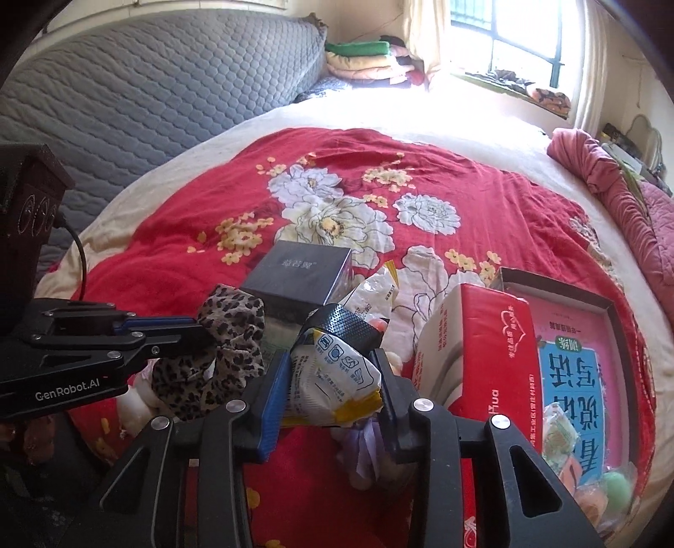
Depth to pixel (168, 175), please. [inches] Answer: Approximately 19.2 in.
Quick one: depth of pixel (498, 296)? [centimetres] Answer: Approximately 15.1 cm.
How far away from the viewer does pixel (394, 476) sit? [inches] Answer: Approximately 5.1 in.
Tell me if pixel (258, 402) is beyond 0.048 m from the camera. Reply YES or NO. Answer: YES.
